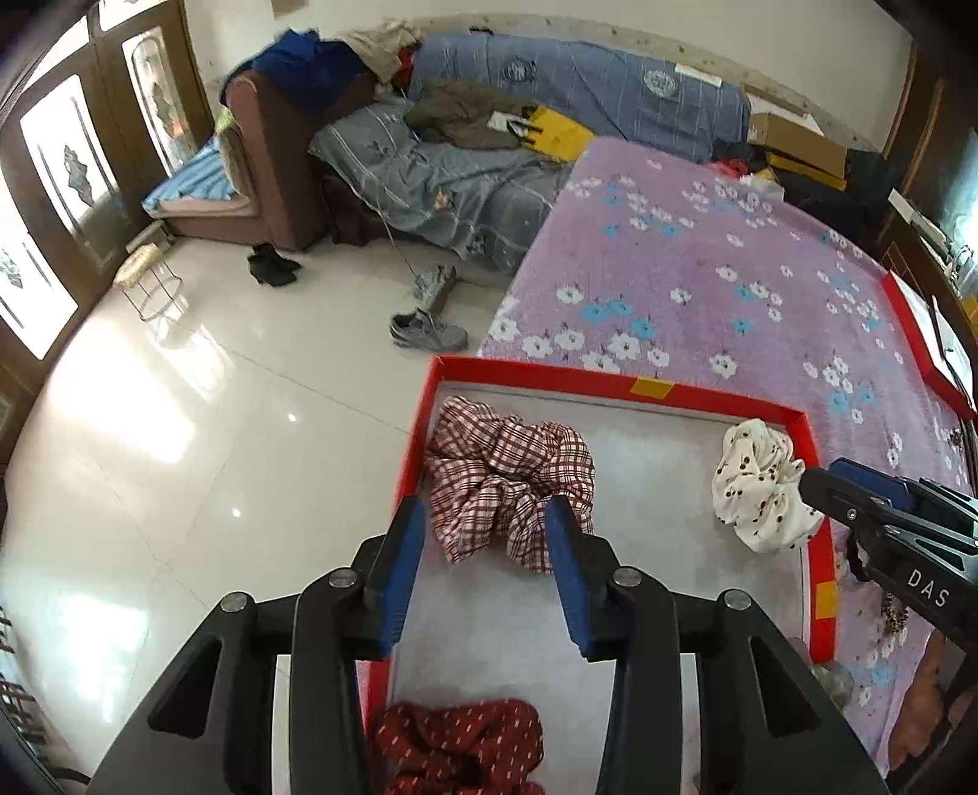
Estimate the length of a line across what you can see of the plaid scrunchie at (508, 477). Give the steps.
Actual span ≈ 8.0 cm
Opposite edges: (427, 475), (594, 496)
Apparent span = √((594 − 427)² + (496 − 475)²) = 168 px
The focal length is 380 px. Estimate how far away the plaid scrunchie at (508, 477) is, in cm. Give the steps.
Distance from the camera = focal length × actual span / apparent span = 380 × 8.0 / 168 = 18.1 cm
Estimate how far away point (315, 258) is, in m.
1.50
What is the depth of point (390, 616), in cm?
7.1
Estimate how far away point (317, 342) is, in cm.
125.5
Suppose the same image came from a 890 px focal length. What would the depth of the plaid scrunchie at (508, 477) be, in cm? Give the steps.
Distance from the camera = focal length × actual span / apparent span = 890 × 8.0 / 168 = 42.4 cm
